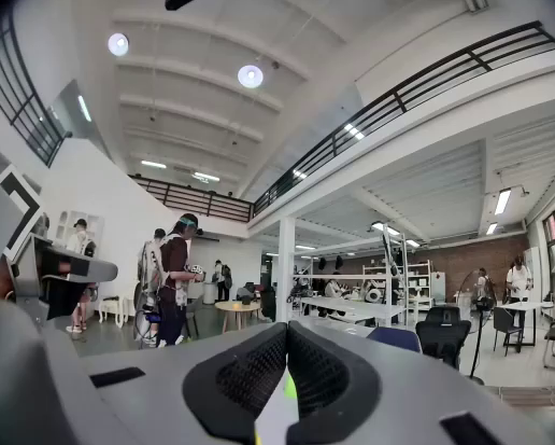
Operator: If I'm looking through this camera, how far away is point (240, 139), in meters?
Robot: 6.19 m
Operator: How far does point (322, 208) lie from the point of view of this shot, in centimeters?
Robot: 373 cm
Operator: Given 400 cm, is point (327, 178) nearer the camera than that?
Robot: yes
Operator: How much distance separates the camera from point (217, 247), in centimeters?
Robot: 595 cm
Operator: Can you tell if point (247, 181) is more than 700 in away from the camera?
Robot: no
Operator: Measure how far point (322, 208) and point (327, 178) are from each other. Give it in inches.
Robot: 48 in
